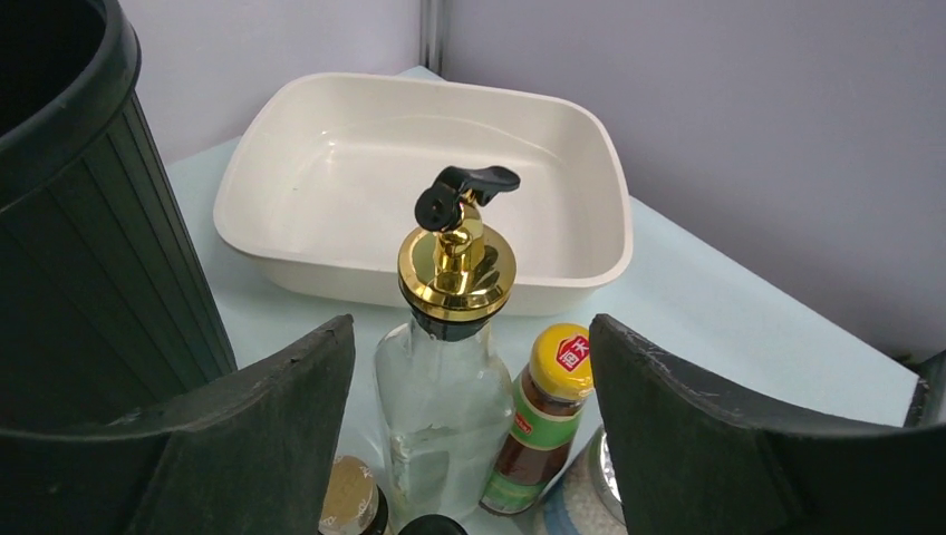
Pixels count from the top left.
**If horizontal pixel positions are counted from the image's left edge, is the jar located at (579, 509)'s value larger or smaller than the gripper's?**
larger

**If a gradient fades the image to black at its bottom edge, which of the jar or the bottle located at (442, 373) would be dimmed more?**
the jar

